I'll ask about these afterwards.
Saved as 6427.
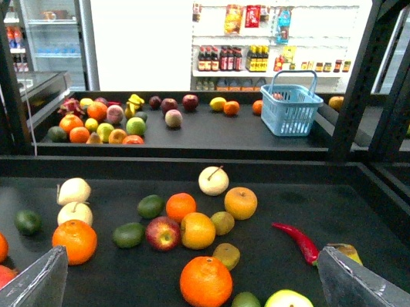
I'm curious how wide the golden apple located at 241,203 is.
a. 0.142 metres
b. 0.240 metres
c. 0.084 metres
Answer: c. 0.084 metres
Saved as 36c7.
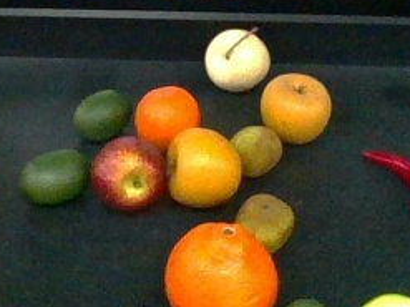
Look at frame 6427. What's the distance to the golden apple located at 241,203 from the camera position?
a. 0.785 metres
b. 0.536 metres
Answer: a. 0.785 metres
